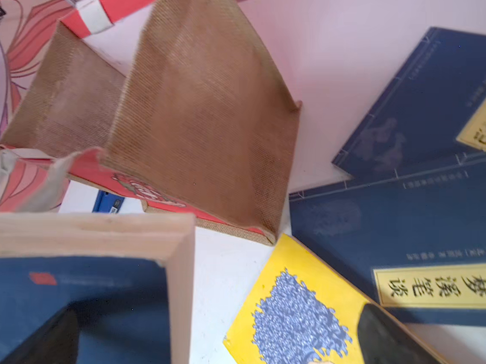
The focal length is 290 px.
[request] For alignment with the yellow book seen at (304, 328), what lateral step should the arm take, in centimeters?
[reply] Right by 8.3 cm.
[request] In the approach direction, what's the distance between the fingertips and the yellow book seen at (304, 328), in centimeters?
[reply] Approx. 12.4 cm.
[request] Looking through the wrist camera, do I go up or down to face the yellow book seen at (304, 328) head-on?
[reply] Down.
